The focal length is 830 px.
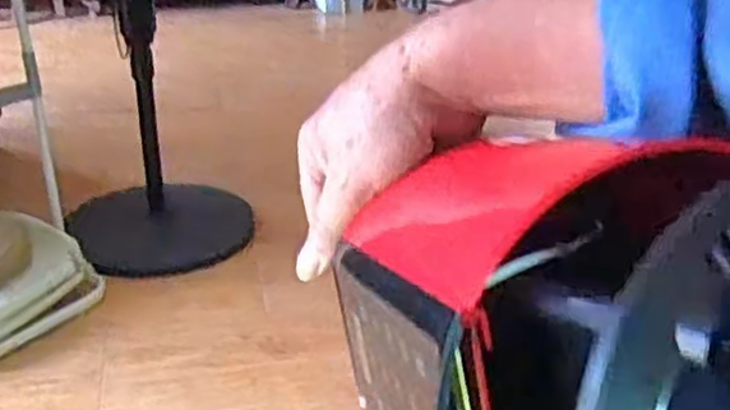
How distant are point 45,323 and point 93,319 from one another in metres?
0.09

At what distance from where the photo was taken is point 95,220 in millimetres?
1780

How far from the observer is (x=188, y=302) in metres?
1.61

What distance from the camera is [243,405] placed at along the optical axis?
1.35 metres

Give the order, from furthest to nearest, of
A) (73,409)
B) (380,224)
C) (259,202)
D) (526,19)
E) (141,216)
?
(259,202)
(141,216)
(73,409)
(380,224)
(526,19)

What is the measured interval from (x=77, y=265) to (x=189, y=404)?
41.1cm

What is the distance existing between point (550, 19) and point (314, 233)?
168 millimetres

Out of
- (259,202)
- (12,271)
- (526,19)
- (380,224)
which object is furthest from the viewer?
(259,202)

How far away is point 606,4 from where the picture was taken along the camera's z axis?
0.38 meters

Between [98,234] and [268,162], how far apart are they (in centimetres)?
66.1

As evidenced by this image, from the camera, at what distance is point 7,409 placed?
131.7 cm

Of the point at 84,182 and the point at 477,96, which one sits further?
the point at 84,182

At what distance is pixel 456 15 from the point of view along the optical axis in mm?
414

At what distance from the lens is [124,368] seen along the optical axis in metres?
1.43

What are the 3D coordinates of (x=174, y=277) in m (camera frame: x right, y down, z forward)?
(-0.395, 0.151, 1.702)

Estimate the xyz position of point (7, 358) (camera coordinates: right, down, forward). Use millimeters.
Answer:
(-623, 267, 1415)

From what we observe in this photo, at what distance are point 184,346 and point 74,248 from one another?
1.011 feet

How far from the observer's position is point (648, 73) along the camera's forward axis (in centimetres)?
36.3

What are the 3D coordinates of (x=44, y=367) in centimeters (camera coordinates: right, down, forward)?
(-55.8, 28.2, 141.5)

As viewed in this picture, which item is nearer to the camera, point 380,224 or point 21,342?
point 380,224

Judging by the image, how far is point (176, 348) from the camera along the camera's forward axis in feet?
4.86

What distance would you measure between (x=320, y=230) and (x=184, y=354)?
3.553ft

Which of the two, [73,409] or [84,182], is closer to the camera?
[73,409]
